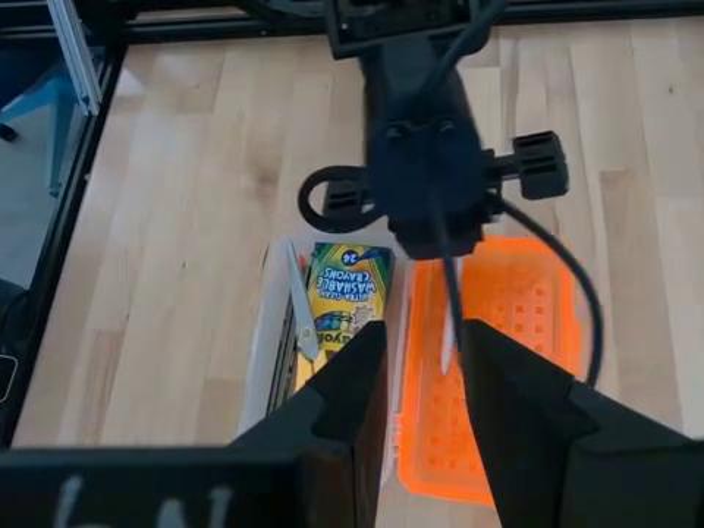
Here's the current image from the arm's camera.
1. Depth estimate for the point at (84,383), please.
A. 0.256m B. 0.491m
B
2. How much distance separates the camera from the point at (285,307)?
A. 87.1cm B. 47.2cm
B
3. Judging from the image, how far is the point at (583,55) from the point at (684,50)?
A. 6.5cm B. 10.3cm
B
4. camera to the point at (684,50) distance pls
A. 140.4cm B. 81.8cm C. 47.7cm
C
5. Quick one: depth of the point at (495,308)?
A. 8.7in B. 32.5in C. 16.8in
C
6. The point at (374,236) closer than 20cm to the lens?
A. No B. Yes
A
